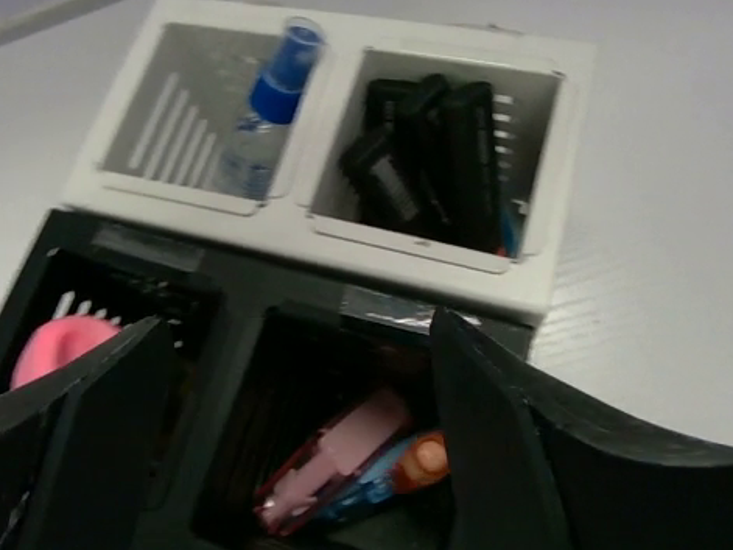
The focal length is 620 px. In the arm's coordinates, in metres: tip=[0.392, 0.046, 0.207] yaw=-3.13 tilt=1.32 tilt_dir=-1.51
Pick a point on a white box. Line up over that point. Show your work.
White box: pixel (173, 105)
Going straight down, the gripper lands at: (373, 421)
Gap right in the image ≈ -0.077 m
Gap up in the image ≈ 0.135 m
Image right, in the arm's axes = (cos(yaw), sin(yaw)) = (cos(-3.13), sin(-3.13)) = (-1.000, -0.012)
Image up, in the arm's axes = (-sin(yaw), cos(yaw)) = (0.012, -1.000)
Move = gap right × image right + gap up × image up = -0.077 × (-1.000, -0.012) + 0.135 × (0.012, -1.000) = (0.079, -0.134) m
New position = tip + move = (0.392, 0.046) + (0.079, -0.134) = (0.471, -0.088) m
Length of the move = √(0.079² + (-0.134)²) = 0.156 m
Lined up to begin with (within 0.02 m)? 0.156 ≥ 0.02, so no
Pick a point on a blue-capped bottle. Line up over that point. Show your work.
Blue-capped bottle: pixel (252, 150)
Going straight down, the gripper lands at: (373, 421)
Gap right in the image ≈ -0.040 m
Gap up in the image ≈ 0.107 m
Image right, in the arm's axes = (cos(yaw), sin(yaw)) = (cos(-3.13), sin(-3.13)) = (-1.000, -0.012)
Image up, in the arm's axes = (-sin(yaw), cos(yaw)) = (0.012, -1.000)
Move = gap right × image right + gap up × image up = -0.040 × (-1.000, -0.012) + 0.107 × (0.012, -1.000) = (0.041, -0.107) m
New position = tip + move = (0.392, 0.046) + (0.041, -0.107) = (0.433, -0.061) m
Length of the move = √(0.041² + (-0.107)²) = 0.115 m
Lined up to begin with (within 0.02 m)? 0.115 ≥ 0.02, so no
